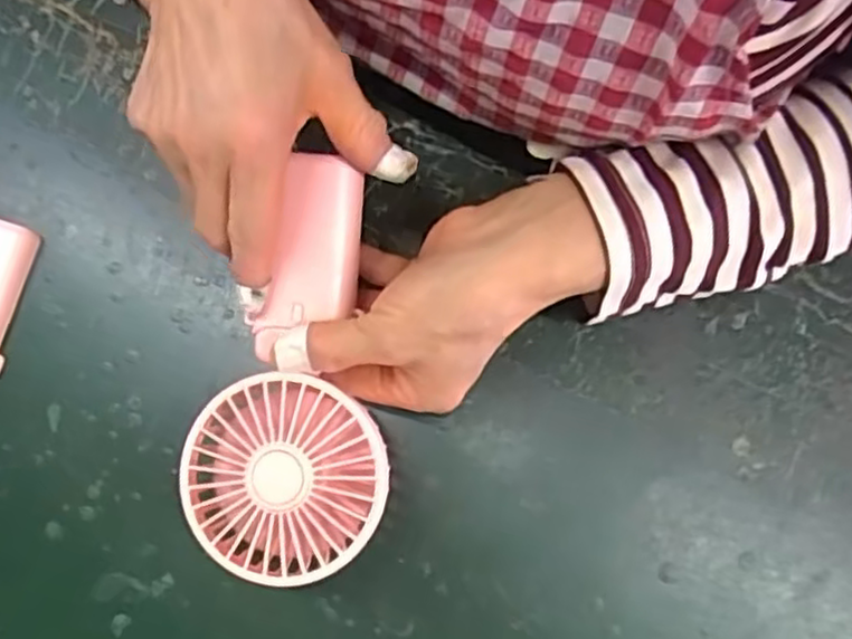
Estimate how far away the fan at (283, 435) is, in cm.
34.3
